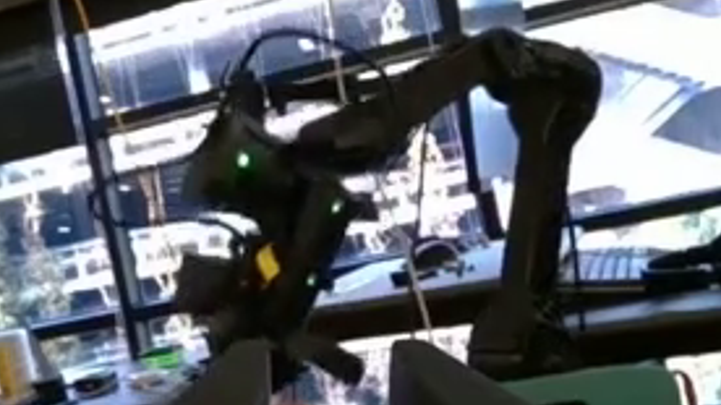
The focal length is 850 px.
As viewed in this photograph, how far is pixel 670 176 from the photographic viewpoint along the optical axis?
10.508 feet

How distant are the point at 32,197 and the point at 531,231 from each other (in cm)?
288.8

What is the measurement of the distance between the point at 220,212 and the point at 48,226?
9.462ft

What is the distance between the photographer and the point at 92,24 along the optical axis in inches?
127.51

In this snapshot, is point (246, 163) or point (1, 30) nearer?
point (246, 163)

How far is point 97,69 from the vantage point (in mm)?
3248

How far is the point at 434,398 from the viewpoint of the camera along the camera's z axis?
89 mm

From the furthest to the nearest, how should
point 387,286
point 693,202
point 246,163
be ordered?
point 693,202 > point 387,286 > point 246,163

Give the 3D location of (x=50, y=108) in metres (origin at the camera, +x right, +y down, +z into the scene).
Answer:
(-1.236, -0.376, 3.252)

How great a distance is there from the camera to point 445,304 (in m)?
1.32

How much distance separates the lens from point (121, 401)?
2219 mm

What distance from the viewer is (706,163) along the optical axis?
10.478 ft

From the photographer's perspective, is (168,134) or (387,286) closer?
(387,286)

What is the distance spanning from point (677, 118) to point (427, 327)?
2.17 metres

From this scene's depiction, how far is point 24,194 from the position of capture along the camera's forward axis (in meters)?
3.28

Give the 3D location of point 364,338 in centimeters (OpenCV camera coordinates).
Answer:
(0.2, 22.0, 137.5)

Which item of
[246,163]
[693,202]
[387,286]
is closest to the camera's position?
[246,163]

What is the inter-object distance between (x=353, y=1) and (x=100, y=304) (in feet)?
5.01

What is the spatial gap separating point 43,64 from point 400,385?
3.44m

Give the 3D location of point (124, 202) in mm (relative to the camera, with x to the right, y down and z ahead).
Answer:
(-935, 0, 3246)

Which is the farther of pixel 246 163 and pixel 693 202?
pixel 693 202

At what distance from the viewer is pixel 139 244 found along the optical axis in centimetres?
324.4

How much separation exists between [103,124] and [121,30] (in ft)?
1.23
